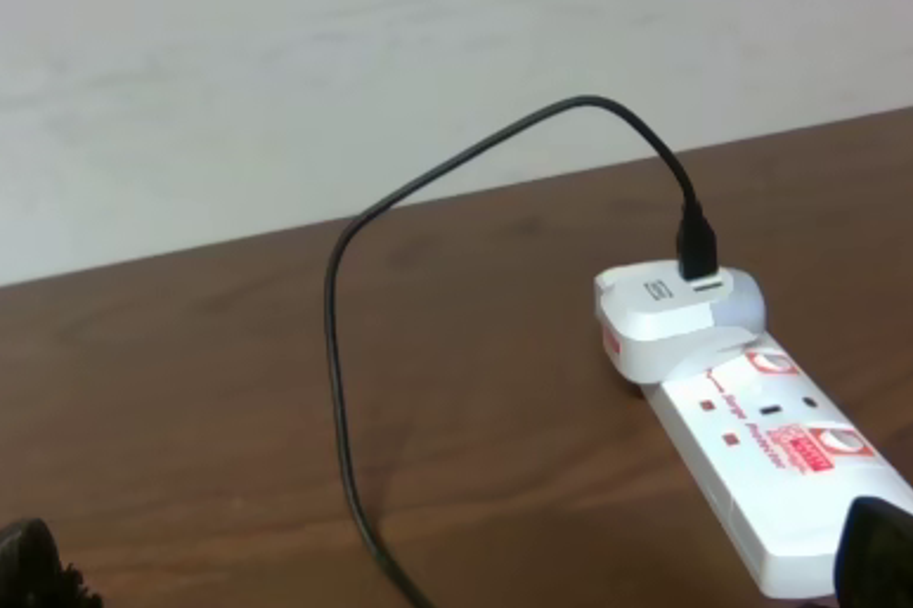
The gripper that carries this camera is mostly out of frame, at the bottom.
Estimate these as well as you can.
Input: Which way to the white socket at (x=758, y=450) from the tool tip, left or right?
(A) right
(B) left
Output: (A)
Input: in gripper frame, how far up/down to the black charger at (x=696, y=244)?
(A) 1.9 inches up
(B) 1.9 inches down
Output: (B)
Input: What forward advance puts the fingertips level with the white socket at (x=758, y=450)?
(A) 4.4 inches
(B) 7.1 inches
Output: (B)
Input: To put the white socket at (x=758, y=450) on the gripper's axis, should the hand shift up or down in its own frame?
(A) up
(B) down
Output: (B)
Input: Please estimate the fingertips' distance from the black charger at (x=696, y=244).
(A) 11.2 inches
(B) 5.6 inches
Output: (A)
